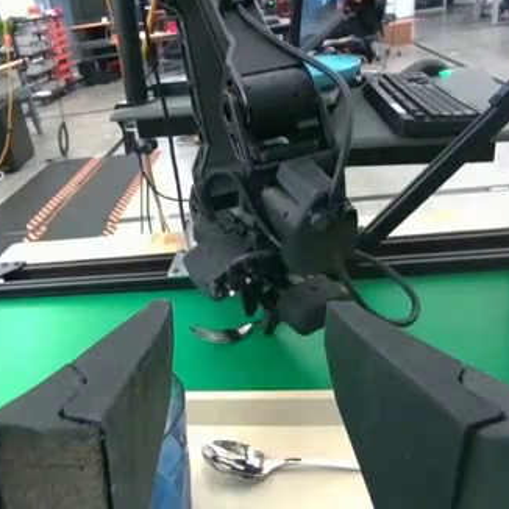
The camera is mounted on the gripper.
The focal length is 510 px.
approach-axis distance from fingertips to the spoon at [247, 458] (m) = 0.214
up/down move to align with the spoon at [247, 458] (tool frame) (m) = down by 0.245
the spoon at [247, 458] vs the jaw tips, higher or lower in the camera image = lower
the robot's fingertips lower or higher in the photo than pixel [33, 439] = higher
